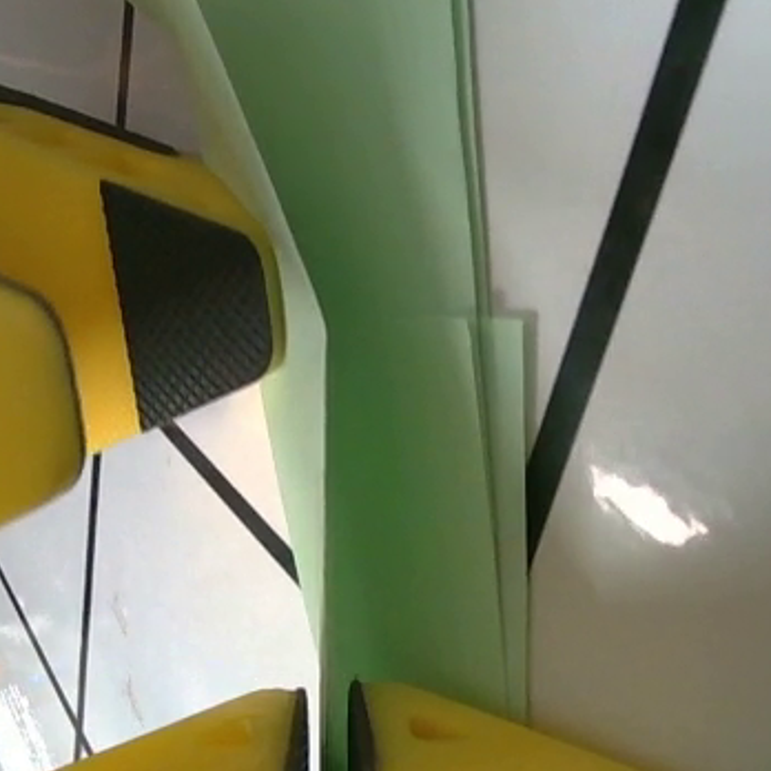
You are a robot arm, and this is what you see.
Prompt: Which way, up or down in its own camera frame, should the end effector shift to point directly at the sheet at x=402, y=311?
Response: Up.

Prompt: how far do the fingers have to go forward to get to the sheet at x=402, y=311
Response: 18 mm.

